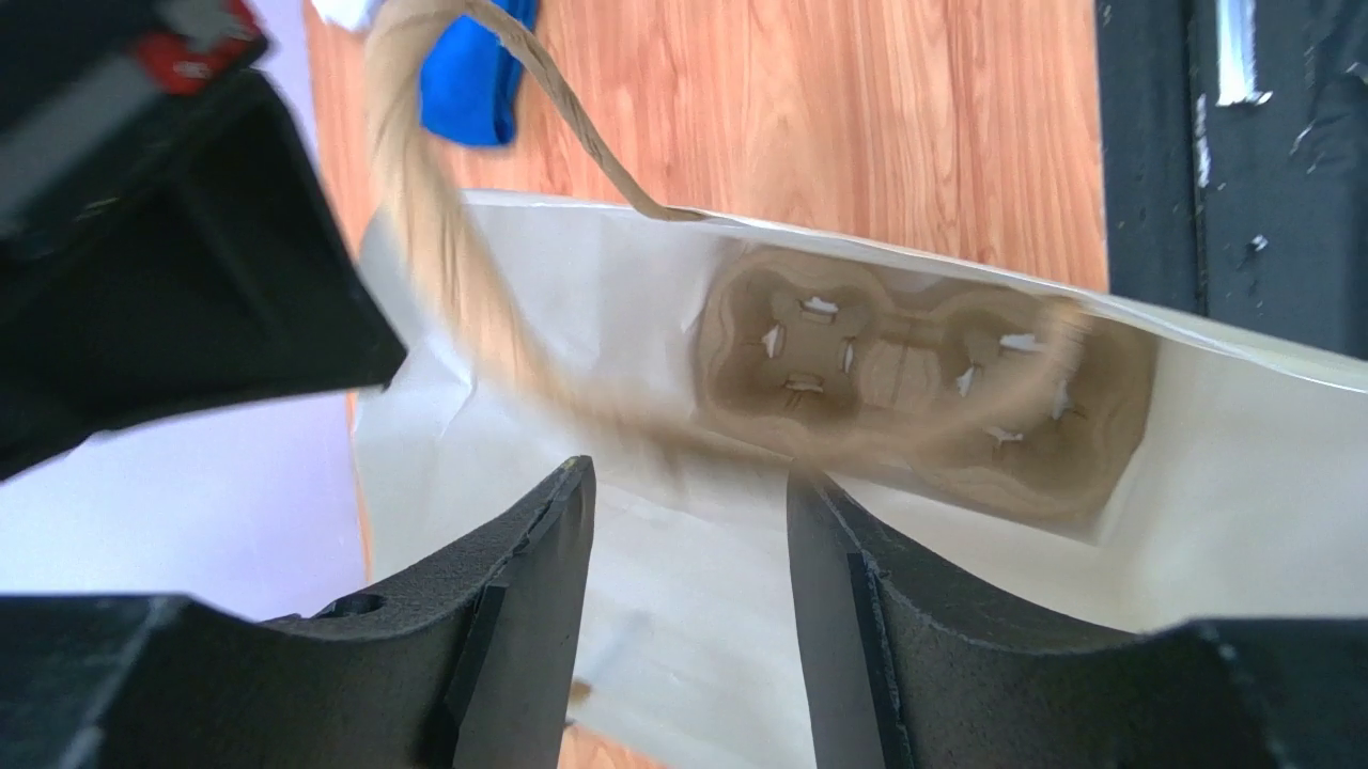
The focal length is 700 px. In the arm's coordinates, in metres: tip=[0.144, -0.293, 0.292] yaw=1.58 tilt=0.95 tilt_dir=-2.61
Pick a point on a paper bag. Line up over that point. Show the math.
Paper bag: at (1223, 532)
Where the gripper would land: (980, 392)
Error right in the image ≈ 0.109 m
Error up in the image ≈ -0.060 m
Image right, in the arm's axes = (cos(yaw), sin(yaw)) = (cos(1.58), sin(1.58)) = (-0.009, 1.000)
Image up, in the arm's axes = (-sin(yaw), cos(yaw)) = (-1.000, -0.009)
Move = error right * image right + error up * image up = 0.109 * (-0.009, 1.000) + (-0.060) * (-1.000, -0.009) = (0.059, 0.110) m
New position = tip + move = (0.144, -0.293) + (0.059, 0.110) = (0.203, -0.183) m
Length of the move = sqrt(0.059^2 + 0.110^2) = 0.125 m
Lined up already (within 0.02 m)? 0.125 >= 0.02, so no
